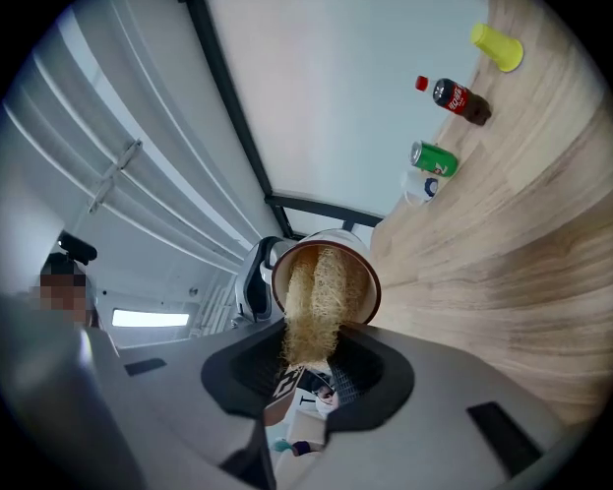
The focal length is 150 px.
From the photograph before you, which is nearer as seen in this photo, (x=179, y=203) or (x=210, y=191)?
(x=179, y=203)

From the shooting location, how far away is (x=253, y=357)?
64 mm

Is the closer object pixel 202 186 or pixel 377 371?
pixel 377 371

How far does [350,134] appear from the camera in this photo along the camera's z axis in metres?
0.712

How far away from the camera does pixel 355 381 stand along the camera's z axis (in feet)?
0.225

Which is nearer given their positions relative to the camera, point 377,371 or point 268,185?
point 377,371

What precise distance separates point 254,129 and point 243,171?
0.332 m

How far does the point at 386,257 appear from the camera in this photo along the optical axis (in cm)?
62.9

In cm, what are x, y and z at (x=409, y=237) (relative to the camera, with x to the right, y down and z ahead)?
(35.3, -2.6, 44.9)

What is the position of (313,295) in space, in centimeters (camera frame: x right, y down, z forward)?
(0.5, 3.6, 10.1)

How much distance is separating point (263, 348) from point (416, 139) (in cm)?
100.2

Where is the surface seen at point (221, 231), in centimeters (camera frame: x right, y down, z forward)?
(-79.3, -12.5, 129.0)

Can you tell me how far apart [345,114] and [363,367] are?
944mm

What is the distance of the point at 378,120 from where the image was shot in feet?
1.913

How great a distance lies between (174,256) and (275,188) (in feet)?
6.095

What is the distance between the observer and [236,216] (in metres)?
1.362

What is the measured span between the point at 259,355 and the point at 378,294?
0.093m

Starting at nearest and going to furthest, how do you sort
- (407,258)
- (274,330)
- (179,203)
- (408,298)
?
(274,330), (408,298), (407,258), (179,203)

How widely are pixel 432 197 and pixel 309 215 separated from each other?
136.3 centimetres

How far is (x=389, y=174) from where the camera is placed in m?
0.862

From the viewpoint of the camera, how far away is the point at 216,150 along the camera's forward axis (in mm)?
746

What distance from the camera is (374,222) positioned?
129.4cm

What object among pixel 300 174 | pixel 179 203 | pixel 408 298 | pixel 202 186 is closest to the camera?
pixel 408 298
